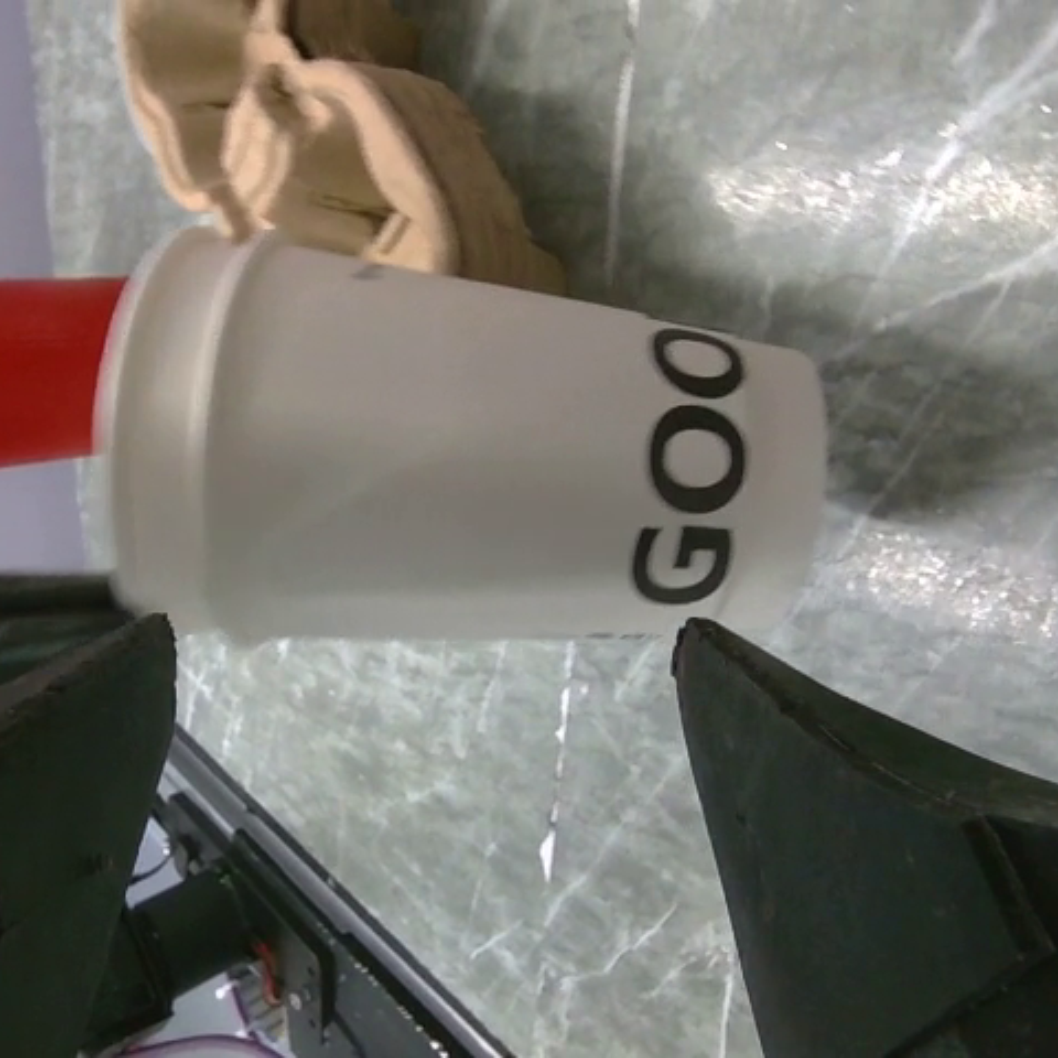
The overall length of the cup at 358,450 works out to 5.1 inches.
